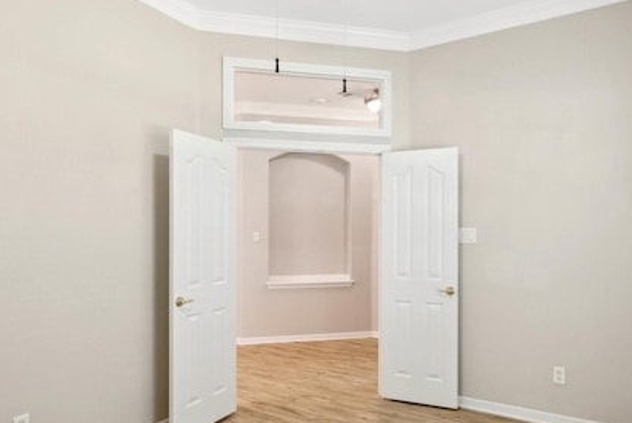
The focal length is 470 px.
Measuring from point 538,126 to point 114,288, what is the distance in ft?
9.83

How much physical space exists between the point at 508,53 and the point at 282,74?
5.48 ft

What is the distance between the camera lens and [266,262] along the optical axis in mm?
5864

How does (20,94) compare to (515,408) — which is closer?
(20,94)

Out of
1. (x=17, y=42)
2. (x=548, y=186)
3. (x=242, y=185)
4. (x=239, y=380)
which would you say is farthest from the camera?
(x=242, y=185)

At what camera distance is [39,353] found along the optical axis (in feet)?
8.22

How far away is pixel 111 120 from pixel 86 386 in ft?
5.14

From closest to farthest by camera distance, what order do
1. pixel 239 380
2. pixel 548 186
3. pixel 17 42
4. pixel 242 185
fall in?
pixel 17 42 → pixel 548 186 → pixel 239 380 → pixel 242 185

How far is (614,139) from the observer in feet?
9.78

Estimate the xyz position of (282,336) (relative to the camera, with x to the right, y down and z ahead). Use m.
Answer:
(-0.41, 1.56, 5.84)

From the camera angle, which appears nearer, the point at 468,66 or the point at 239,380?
the point at 468,66

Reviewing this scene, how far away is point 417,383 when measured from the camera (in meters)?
3.55

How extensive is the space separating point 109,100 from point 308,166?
11.7 ft

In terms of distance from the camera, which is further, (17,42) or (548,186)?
(548,186)

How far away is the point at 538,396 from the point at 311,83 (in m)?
3.37

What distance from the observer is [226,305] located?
343cm

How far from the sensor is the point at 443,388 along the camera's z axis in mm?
3451

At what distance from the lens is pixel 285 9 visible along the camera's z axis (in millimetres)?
3479

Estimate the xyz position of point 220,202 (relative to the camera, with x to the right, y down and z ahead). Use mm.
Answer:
(-666, -58, 3386)

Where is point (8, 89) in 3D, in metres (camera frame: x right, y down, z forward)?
(-1.51, -0.59, 2.46)

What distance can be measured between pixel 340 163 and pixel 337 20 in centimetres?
287

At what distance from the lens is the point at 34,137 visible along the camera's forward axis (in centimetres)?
256

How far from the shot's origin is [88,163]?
9.22 ft
